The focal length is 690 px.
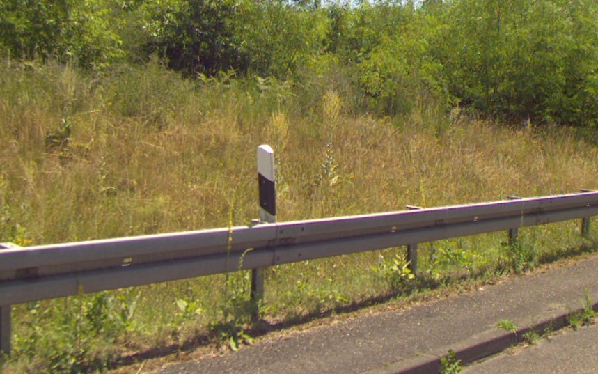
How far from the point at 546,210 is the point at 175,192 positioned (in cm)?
448

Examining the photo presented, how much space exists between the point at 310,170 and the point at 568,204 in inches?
155

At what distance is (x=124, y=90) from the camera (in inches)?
451

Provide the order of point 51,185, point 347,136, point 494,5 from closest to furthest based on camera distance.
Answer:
point 51,185
point 347,136
point 494,5

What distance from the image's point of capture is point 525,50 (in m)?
19.6

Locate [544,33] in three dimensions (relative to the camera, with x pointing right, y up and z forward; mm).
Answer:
(6940, 4176, 19625)

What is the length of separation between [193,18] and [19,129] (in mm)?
9295

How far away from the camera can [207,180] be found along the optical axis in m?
9.44

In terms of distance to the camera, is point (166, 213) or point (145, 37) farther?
point (145, 37)

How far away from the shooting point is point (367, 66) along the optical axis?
17.8 m

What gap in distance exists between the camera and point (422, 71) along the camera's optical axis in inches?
744

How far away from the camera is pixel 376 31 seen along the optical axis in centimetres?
2243

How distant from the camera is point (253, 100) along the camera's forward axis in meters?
13.8

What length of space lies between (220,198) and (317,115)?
5.02 m

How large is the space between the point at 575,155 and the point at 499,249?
10857 millimetres

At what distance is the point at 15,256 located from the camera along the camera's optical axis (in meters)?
6.56

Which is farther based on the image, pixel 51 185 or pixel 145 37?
pixel 145 37

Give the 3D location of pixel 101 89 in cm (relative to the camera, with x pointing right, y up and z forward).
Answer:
(-320, 152, 1101)

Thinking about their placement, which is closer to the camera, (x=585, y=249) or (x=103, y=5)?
(x=585, y=249)

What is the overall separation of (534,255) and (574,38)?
1739 cm

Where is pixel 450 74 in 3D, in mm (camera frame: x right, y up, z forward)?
(4479, 3239, 20584)

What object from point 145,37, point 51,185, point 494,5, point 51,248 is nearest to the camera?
point 51,248

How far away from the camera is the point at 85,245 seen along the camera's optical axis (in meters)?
7.24
